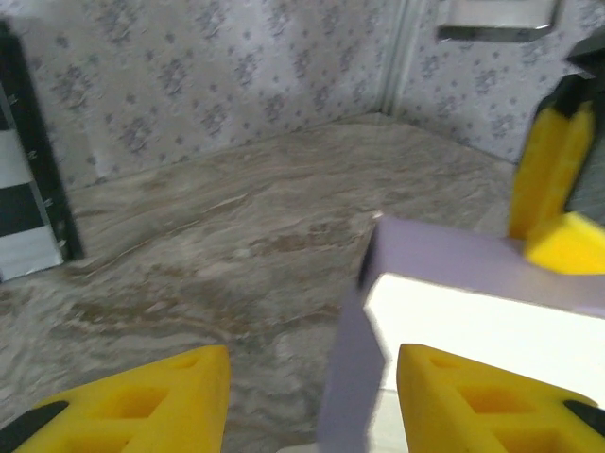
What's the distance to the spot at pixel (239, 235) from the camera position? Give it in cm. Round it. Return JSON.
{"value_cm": 38}
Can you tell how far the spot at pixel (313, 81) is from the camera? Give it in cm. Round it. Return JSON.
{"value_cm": 65}
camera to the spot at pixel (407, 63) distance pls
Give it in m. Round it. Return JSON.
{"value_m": 0.77}
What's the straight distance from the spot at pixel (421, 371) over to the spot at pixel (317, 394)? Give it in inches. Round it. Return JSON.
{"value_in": 8}
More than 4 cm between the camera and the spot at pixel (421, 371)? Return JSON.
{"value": true}
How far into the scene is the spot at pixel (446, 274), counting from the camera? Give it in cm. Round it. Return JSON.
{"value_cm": 15}
